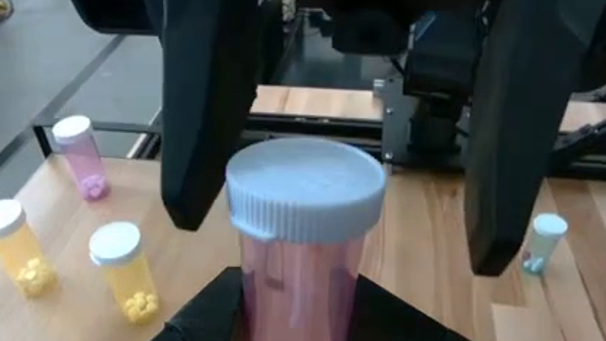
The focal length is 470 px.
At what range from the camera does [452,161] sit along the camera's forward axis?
1.932ft

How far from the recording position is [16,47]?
9.460ft

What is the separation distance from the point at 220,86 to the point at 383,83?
2.148 feet

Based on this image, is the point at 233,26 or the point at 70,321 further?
the point at 70,321

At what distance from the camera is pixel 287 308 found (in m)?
0.08

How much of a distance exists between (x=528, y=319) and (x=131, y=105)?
87.07 inches

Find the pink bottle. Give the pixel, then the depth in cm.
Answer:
(300, 308), 8.0 cm

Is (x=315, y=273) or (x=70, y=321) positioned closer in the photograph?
(x=315, y=273)

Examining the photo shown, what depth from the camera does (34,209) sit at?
0.34 metres

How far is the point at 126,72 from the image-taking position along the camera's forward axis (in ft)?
8.53

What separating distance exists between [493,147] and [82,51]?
10.303 feet

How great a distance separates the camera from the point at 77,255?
0.994 ft

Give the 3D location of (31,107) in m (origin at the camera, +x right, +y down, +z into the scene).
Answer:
(-1.398, -0.330, 2.321)

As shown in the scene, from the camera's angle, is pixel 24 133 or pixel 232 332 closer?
pixel 232 332

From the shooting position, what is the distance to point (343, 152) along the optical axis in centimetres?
8.7

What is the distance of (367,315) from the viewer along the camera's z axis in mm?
83

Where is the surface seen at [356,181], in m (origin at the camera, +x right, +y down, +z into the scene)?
(0.008, 0.002, 0.078)

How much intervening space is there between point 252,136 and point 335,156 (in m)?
0.56
